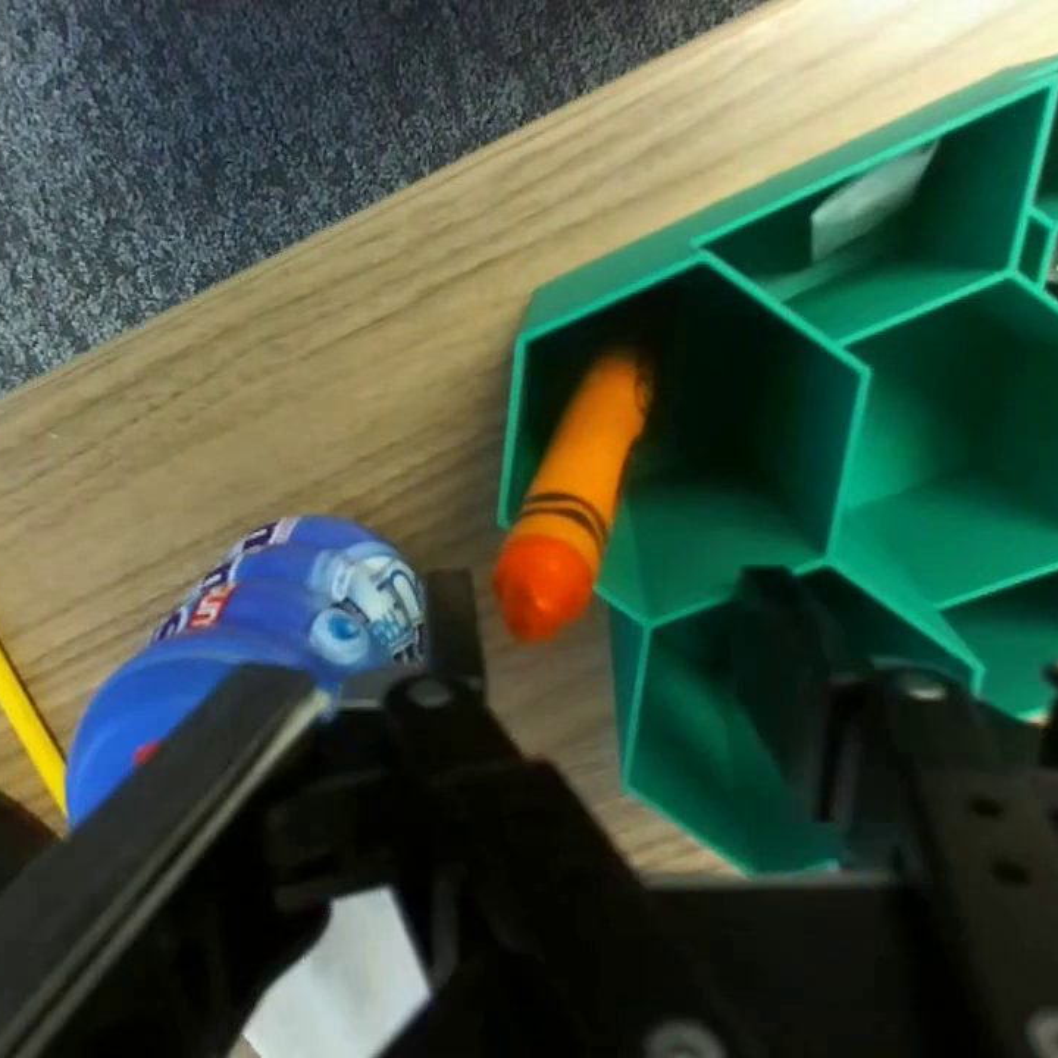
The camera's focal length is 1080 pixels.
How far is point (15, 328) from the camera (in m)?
1.07
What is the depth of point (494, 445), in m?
0.27
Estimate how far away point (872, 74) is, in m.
0.23
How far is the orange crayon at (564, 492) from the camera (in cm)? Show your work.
Actual span ~ 1.4 cm
Endpoints: (531, 483), (616, 508)
Span in pixels = sqrt((616 - 531)**2 + (508 - 483)**2) = 89 px
Distance = focal length * actual span / span in pixels = 1080 * 1.4 / 89 = 17.0 cm
